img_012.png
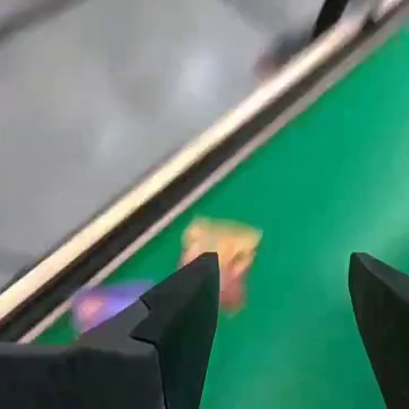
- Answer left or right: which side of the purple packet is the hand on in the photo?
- Right.
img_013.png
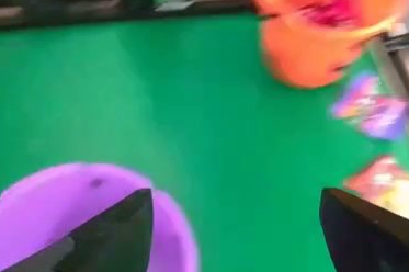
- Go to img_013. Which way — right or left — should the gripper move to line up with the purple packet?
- Right.
